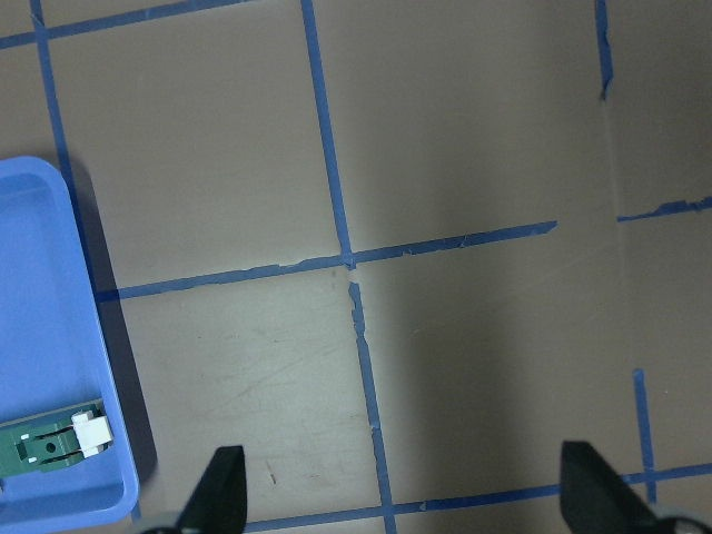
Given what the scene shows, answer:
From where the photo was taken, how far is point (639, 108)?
43.8 centimetres

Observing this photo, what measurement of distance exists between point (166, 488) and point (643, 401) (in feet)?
1.469

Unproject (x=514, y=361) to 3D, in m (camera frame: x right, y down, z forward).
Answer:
(0.135, 0.085, 0.470)

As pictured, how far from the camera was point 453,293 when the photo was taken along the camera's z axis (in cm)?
46.0

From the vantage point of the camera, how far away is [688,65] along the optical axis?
433 millimetres

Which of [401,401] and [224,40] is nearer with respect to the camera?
[224,40]

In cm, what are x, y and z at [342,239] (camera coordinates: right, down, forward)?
(-2.0, -2.4, 45.4)

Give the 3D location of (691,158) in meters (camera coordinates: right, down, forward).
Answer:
(0.280, -0.093, 0.444)

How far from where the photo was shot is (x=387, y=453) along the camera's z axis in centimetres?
47.8

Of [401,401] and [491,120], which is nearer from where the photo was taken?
[491,120]

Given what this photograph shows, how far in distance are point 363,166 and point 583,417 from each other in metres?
0.304

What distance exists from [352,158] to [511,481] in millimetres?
330

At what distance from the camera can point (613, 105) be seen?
0.437 m

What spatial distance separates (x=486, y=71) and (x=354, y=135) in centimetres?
12.2

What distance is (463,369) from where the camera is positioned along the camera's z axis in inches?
18.48

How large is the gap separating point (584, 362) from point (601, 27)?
0.941 feet

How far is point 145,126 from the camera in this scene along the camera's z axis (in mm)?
445

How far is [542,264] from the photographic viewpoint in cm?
45.7

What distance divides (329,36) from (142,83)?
0.536 ft

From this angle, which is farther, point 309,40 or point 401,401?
point 401,401

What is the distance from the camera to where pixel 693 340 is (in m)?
0.468
